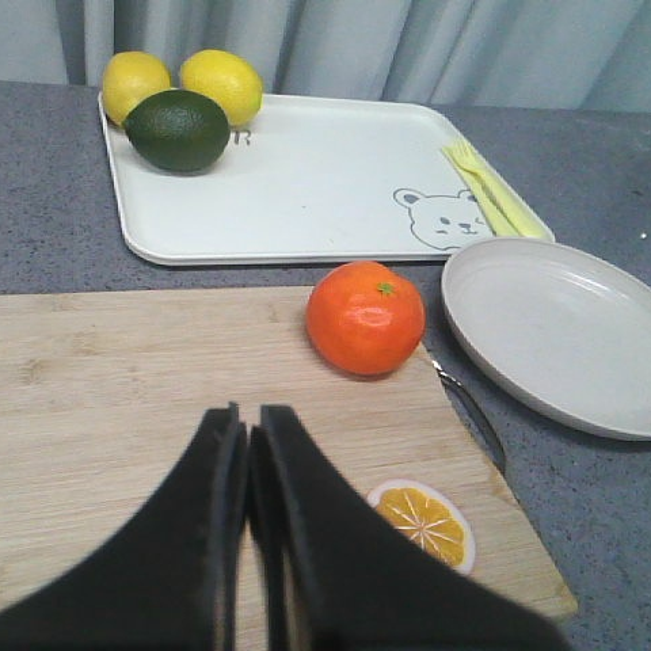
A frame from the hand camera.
Question: What's the orange at [365, 311]'s width?
Answer: Roughly 6.9 centimetres

Question: Which is the more distant of the plate at [330, 179] and the orange at [365, 311]?
Answer: The plate

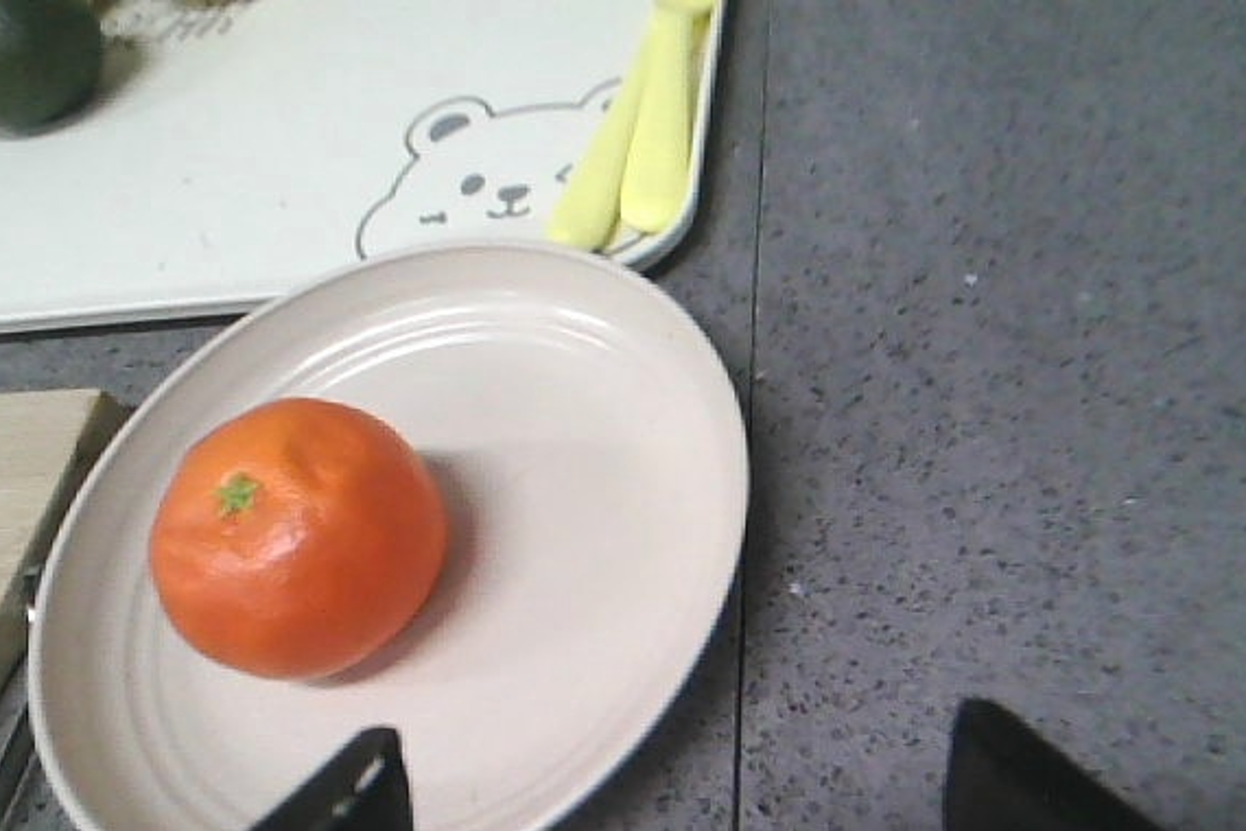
Question: Which is the more distant of the orange at [298, 530] and the plate at [567, 403]?
Answer: The plate

